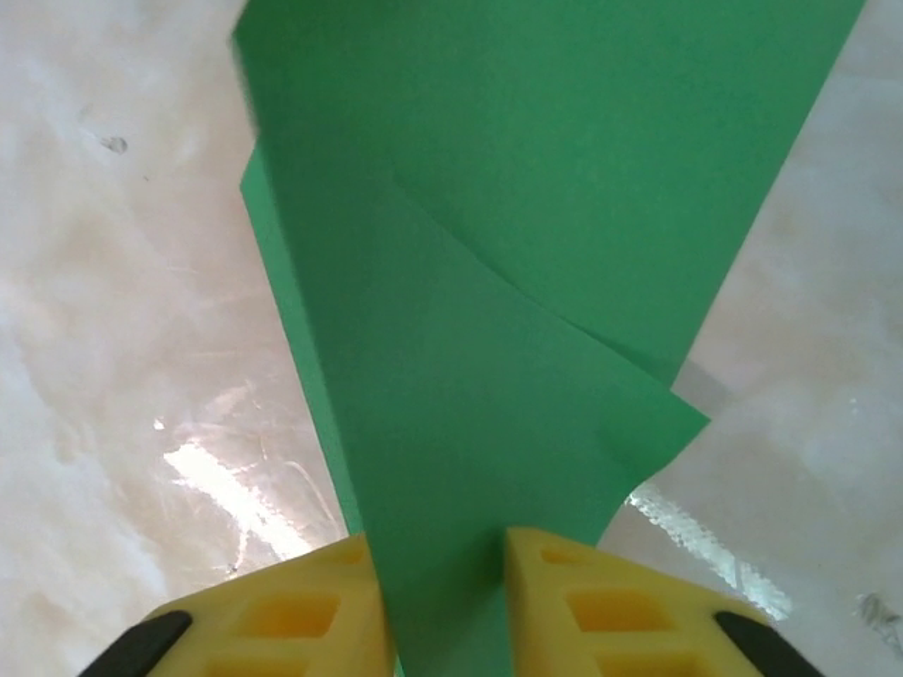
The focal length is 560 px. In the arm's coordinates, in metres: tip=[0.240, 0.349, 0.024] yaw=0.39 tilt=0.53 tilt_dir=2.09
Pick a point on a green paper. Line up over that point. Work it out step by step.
Green paper: pixel (494, 388)
Spot straight below the gripper: (455, 553)
Error right in the picture ~ 0.007 m
Error up in the picture ~ 0.027 m
Picture right, in the arm's axes = (cos(yaw), sin(yaw)) = (cos(0.39), sin(0.39)) = (0.925, 0.380)
Picture up, in the arm's axes = (-sin(yaw), cos(yaw)) = (-0.380, 0.925)
Move = error right * picture right + error up * picture up = 0.007 * (0.925, 0.380) + 0.027 * (-0.380, 0.925) = (-0.004, 0.028) m
New position = tip + move = (0.240, 0.349) + (-0.004, 0.028) = (0.236, 0.377) m
Length of the move = sqrt((-0.004)**2 + 0.028**2) = 0.028 m
Lined up before the move (within 0.02 m)? 0.028 >= 0.02, so no
